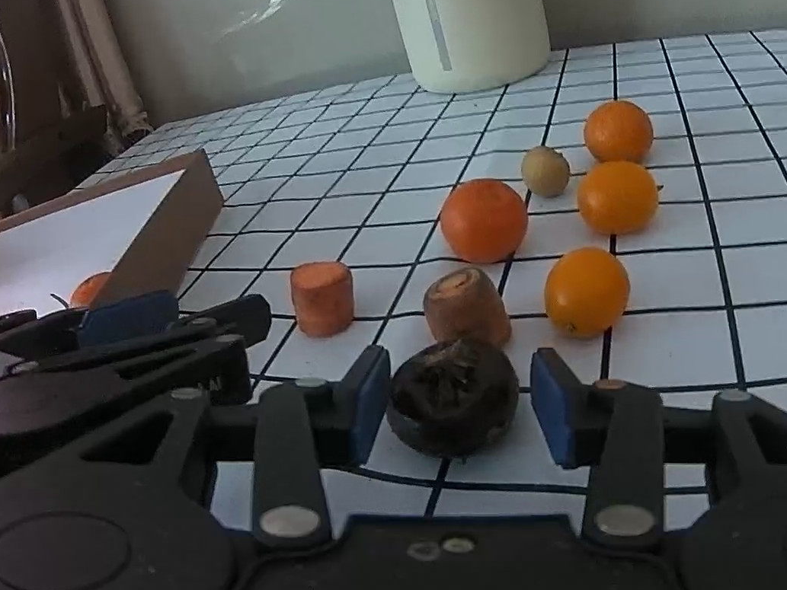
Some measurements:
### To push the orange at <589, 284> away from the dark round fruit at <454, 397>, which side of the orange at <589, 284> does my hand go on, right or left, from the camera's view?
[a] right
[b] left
b

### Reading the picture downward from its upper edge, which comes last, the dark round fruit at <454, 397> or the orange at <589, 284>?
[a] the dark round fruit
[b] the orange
a

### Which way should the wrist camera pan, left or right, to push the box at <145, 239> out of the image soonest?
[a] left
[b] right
b

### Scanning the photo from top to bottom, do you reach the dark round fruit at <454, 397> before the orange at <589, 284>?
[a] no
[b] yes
a

